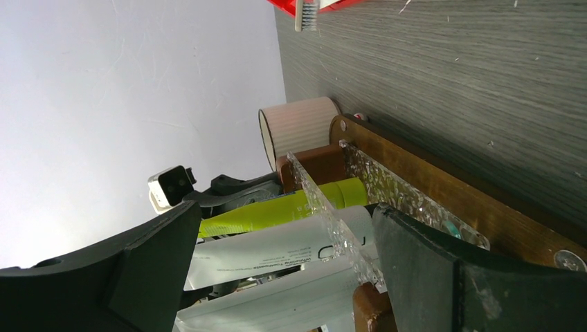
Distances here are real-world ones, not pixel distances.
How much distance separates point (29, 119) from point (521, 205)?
0.821 metres

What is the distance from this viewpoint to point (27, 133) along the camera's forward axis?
0.632 m

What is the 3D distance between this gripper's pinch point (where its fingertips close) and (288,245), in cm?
6.3

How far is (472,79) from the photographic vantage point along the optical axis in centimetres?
17.0

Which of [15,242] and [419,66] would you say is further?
[15,242]

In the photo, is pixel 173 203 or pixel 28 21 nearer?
pixel 173 203

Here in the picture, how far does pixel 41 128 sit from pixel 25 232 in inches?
11.75

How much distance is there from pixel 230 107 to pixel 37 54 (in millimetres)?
384

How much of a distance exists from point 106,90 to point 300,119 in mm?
501

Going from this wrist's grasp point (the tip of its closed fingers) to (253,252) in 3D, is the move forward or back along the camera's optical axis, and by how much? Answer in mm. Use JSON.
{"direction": "forward", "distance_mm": 52}

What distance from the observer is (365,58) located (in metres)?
0.284

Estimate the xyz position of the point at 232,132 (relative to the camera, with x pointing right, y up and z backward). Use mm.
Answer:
(-147, 96, -767)

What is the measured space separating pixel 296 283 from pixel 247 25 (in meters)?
0.623

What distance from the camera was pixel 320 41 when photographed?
381 millimetres

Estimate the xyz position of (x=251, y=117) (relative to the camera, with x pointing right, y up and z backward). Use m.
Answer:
(-0.097, 0.132, -0.761)

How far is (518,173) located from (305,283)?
12.8 centimetres

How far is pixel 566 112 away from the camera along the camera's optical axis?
0.417ft

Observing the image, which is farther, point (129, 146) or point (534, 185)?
point (129, 146)

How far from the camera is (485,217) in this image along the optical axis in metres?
0.149

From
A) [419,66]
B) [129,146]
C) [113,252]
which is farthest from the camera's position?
[129,146]

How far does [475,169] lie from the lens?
18.4cm

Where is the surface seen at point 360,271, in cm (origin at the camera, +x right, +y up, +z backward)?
(3.8, -5.4, -15.9)

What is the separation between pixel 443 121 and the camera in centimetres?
20.2

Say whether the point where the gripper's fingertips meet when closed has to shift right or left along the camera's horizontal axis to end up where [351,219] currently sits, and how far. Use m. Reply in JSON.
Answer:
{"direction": "right", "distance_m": 0.044}

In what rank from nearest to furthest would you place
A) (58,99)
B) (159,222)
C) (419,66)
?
(159,222) → (419,66) → (58,99)

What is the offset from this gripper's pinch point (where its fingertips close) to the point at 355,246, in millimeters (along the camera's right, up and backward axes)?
(38, -23, -11)

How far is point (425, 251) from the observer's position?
0.090 meters
